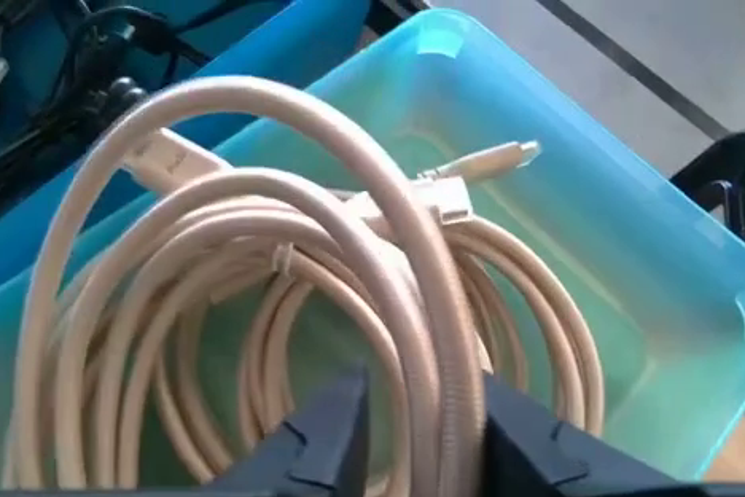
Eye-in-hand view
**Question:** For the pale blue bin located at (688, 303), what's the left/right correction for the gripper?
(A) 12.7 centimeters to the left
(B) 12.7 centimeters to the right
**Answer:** (B)

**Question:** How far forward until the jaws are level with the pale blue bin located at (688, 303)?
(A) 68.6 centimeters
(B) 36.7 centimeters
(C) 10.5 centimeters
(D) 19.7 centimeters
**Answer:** (C)

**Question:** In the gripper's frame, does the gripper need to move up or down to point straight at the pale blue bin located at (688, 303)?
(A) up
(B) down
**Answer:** (B)

